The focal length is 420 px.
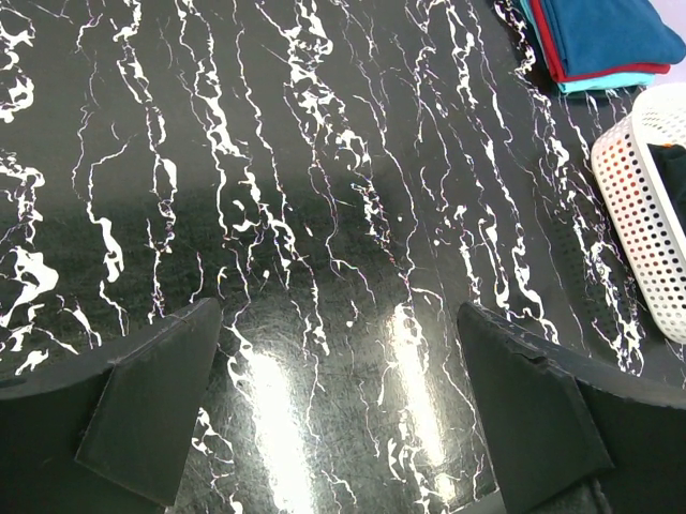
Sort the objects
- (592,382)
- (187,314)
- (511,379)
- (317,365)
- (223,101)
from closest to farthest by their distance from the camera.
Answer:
(592,382)
(511,379)
(187,314)
(317,365)
(223,101)

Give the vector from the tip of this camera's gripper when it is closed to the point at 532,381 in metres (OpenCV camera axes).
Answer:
(0.045, 0.008, -0.055)

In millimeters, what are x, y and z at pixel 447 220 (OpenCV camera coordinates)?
(114, -45, 464)

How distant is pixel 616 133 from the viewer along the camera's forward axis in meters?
0.532

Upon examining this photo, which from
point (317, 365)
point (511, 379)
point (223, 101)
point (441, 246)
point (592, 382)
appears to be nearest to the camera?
point (592, 382)

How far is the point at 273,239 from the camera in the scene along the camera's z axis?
1.260ft

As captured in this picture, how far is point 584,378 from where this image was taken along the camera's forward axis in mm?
85

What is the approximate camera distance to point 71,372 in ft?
0.271

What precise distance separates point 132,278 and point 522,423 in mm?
315

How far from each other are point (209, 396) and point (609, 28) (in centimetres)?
69.5

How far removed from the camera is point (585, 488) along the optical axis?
7.3cm

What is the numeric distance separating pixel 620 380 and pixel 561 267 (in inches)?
18.69

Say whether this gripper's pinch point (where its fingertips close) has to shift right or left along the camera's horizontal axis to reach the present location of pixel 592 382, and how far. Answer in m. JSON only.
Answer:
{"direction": "right", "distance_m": 0.051}

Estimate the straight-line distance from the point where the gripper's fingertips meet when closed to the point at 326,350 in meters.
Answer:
0.237

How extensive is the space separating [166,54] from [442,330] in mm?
378

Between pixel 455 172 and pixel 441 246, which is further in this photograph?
pixel 455 172

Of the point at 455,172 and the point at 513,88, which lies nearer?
the point at 455,172

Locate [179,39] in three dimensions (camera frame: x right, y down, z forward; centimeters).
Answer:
(-15.8, -21.2, 39.5)

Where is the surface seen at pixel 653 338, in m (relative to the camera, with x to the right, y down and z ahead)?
(0.409, 0.104, 0.548)

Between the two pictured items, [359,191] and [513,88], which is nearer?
[359,191]

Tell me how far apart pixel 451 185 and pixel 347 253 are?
15.9 centimetres

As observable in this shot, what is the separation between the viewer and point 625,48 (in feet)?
1.915

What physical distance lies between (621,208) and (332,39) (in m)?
0.424

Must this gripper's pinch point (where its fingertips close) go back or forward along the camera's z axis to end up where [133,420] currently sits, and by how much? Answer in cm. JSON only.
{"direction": "back", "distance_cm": 5.9}

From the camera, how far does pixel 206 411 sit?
0.330m

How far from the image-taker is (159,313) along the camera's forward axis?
33.4 cm

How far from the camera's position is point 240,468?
1.080 ft
